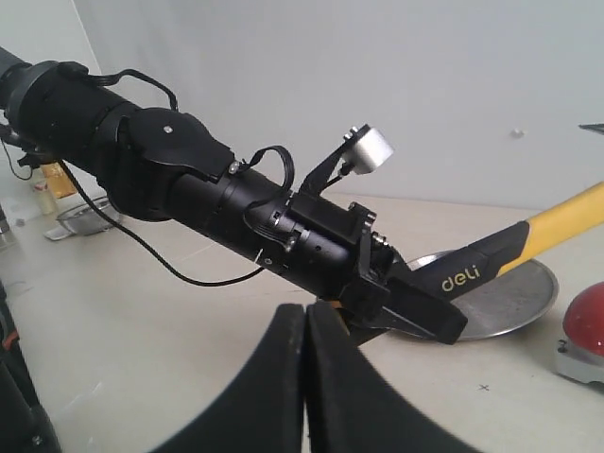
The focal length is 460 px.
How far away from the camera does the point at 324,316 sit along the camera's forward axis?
0.109 m

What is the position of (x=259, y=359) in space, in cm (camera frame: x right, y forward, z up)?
(-0.8, 8.9, -2.5)

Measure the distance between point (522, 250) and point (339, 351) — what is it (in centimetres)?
30.0

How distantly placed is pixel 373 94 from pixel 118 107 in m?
0.639

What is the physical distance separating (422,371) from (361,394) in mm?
419

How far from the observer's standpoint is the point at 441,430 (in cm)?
6.7

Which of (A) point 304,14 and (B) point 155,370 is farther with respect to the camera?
(A) point 304,14

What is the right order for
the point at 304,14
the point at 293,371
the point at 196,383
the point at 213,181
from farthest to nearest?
the point at 304,14
the point at 196,383
the point at 213,181
the point at 293,371

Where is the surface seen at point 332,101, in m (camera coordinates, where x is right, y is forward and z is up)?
(0.065, 0.989, 0.267)

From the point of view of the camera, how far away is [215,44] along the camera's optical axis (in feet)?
3.857

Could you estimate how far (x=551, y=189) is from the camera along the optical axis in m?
0.746

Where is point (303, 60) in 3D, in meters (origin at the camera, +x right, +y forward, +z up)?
(0.004, 0.989, 0.357)

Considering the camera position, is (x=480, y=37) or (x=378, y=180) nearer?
(x=480, y=37)

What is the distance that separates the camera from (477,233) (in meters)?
0.737

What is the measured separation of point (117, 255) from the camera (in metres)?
1.050

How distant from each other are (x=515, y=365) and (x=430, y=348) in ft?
0.271

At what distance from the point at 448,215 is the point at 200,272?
454 millimetres

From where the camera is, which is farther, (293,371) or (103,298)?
(103,298)

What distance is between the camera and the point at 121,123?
1.139ft

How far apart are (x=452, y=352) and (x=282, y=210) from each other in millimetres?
255

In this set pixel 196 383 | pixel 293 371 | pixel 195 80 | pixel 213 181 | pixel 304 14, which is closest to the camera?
pixel 293 371

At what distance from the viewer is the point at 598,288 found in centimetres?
40.7

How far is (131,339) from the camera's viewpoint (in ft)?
2.229
